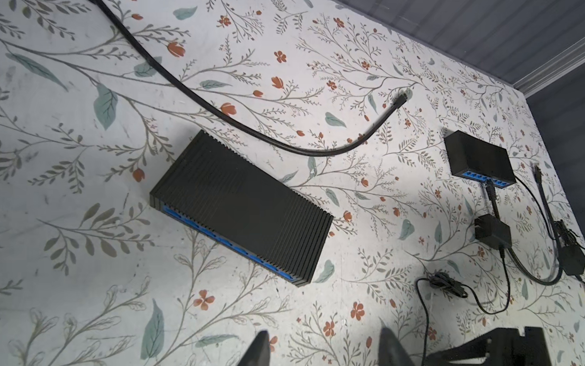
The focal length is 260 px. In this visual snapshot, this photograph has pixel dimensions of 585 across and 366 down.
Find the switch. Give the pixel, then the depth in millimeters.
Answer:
[241, 207], 222 millimeters

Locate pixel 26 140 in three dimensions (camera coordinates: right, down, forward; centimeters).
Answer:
(-18.6, -2.7, 21.0)

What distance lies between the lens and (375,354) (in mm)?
244

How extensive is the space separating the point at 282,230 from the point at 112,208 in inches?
5.06

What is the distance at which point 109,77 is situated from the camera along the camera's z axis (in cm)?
24.9

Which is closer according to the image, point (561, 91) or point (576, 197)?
point (576, 197)

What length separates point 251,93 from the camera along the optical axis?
0.30 m

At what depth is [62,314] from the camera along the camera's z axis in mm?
181

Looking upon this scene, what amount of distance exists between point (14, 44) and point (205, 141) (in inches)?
6.03

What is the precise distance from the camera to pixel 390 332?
87 millimetres

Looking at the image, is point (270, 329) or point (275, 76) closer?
point (270, 329)

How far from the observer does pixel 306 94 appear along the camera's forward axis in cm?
33.3

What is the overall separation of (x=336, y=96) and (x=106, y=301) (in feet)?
1.01

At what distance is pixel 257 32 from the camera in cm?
33.8

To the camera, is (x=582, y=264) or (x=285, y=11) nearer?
(x=285, y=11)

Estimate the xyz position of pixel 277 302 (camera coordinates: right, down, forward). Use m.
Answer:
(-0.012, 0.099, 0.230)

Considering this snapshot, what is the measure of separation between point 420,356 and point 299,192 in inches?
8.37

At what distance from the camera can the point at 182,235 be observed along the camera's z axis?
22.3 centimetres
